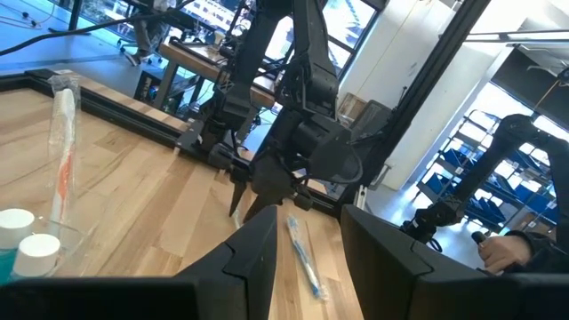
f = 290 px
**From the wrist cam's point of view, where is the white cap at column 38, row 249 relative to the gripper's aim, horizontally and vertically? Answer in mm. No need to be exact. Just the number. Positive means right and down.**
[-183, 69]

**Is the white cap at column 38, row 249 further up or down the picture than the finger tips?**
down

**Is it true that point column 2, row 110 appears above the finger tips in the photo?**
yes

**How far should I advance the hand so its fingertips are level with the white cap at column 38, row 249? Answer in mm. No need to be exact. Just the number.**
69

